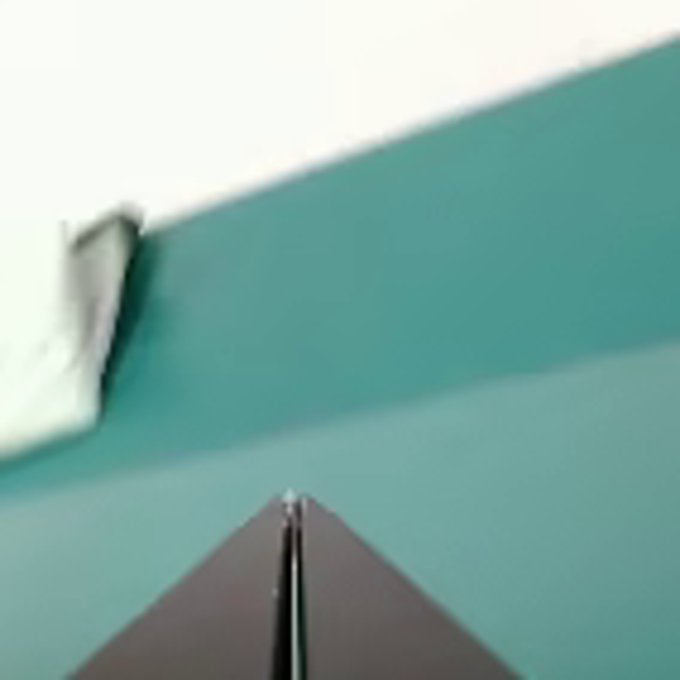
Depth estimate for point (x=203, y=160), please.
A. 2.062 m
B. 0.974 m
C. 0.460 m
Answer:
B. 0.974 m
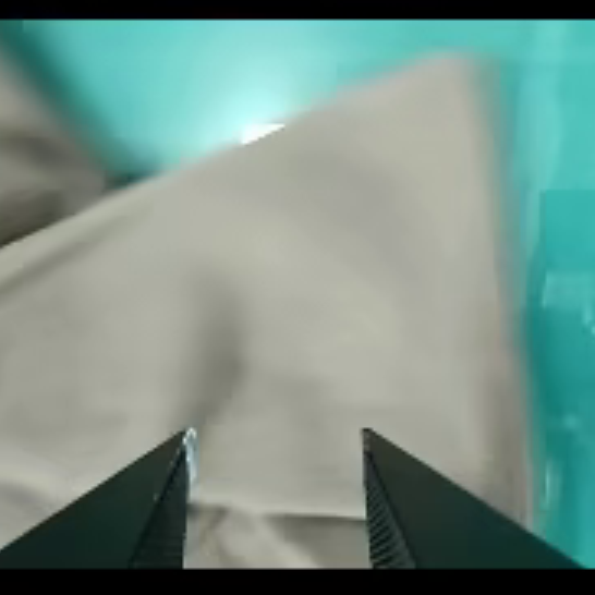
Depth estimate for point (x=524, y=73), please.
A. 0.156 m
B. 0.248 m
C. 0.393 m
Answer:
B. 0.248 m
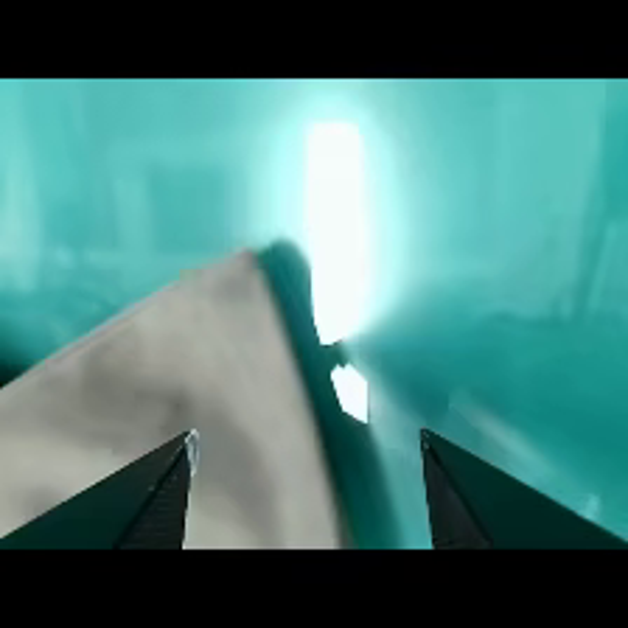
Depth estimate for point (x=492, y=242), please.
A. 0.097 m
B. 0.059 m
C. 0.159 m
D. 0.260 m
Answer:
C. 0.159 m
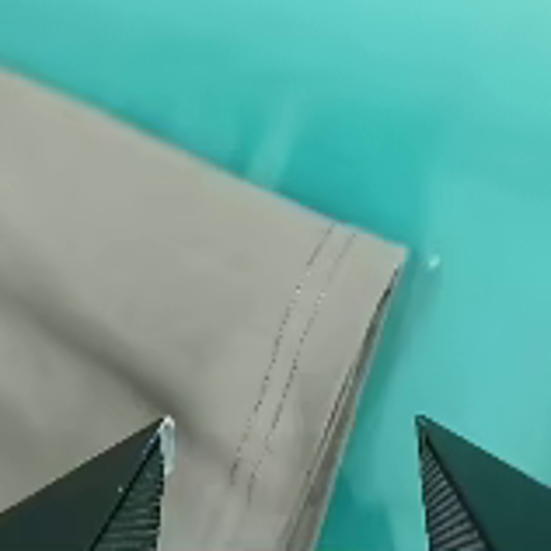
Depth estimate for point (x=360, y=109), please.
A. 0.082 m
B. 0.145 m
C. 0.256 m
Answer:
C. 0.256 m
